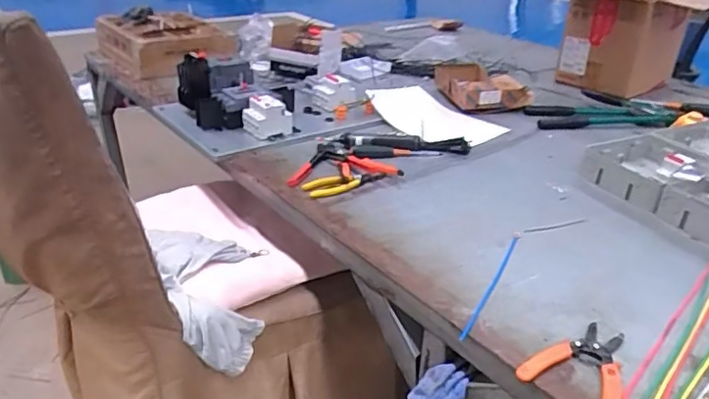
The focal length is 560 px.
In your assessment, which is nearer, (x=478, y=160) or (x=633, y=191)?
(x=633, y=191)

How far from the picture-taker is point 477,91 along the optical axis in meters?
1.325

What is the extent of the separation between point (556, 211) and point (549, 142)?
0.308 m

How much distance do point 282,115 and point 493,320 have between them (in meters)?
0.615

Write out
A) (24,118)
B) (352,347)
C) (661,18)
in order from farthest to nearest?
(661,18) → (352,347) → (24,118)

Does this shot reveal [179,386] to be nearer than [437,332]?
No

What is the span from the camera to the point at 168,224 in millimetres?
1142

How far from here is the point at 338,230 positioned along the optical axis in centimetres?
84.8

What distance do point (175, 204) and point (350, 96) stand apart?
0.450 meters

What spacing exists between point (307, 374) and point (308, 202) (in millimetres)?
343

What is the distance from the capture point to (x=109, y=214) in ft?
2.317

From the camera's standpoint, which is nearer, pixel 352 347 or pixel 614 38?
pixel 352 347

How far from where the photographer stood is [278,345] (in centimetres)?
98.2

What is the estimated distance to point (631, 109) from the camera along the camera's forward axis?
137.0 cm

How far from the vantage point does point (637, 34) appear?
1.489 meters

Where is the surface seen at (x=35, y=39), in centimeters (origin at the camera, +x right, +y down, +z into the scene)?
(-30.8, -15.4, 55.1)

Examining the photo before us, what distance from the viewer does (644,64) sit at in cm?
156.0

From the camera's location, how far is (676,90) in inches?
65.32

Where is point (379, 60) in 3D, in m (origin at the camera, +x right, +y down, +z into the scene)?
(0.071, -0.400, 1.610)

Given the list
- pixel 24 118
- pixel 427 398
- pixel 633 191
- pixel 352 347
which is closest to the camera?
pixel 24 118

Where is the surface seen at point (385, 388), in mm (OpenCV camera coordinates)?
(69, 416, 1228)

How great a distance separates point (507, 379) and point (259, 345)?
47.3 cm

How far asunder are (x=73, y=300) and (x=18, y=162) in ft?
0.792
